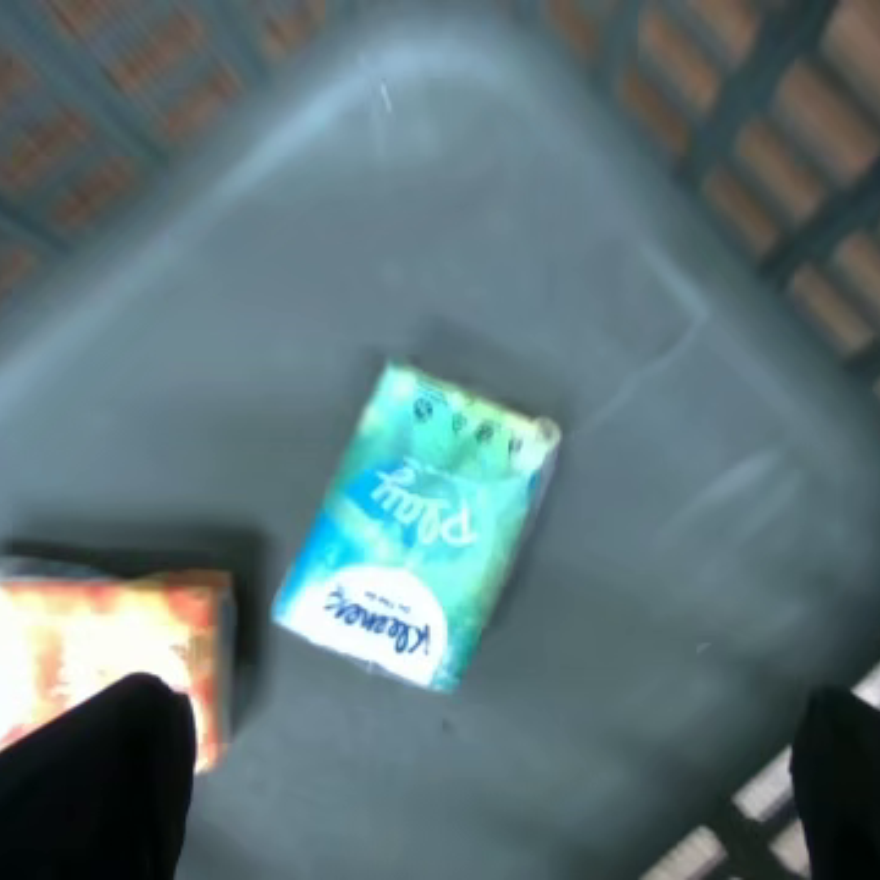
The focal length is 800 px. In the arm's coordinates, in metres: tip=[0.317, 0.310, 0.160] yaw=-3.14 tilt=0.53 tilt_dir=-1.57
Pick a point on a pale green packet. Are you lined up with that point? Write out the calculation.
Pale green packet: at (392, 587)
Going straight down, the gripper lands at: (479, 606)
Offset right in the image ≈ -0.022 m
Offset up in the image ≈ 0.005 m
Image right, in the arm's axes = (cos(yaw), sin(yaw)) = (cos(-3.14), sin(-3.14)) = (-1.000, -0.002)
Image up, in the arm's axes = (-sin(yaw), cos(yaw)) = (0.002, -1.000)
Move = offset right · image right + offset up · image up = -0.022 · (-1.000, -0.002) + 0.005 · (0.002, -1.000) = (0.022, -0.005) m
New position = tip + move = (0.317, 0.310) + (0.022, -0.005) = (0.339, 0.305) m
Length of the move = √(0.022² + (-0.005)²) = 0.023 m
Lined up (within 0.02 m)? 0.023 ≥ 0.02, so no
